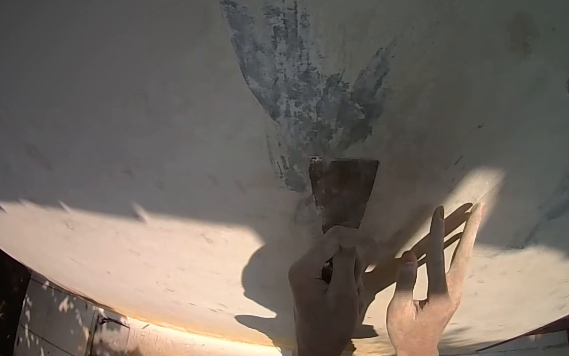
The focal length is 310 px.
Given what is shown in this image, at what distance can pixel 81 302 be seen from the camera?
163.8 cm

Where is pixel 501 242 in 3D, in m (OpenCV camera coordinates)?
(0.265, 0.071, 0.297)

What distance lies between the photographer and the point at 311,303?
22.2 centimetres

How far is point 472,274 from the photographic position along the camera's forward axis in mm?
376

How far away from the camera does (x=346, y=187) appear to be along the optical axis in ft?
0.802

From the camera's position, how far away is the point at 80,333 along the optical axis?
1.514 m

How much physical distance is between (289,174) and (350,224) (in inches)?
2.74

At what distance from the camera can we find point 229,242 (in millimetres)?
405

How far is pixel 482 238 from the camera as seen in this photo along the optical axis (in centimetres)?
30.2

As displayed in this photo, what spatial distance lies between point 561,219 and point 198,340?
1.701 metres

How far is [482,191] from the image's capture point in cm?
23.7

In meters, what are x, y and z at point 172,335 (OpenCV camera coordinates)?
(-0.668, 0.860, 1.487)

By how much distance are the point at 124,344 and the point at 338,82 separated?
76.52 inches

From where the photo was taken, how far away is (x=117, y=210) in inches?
14.59

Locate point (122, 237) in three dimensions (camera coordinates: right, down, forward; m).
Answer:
(-0.284, 0.091, 0.467)
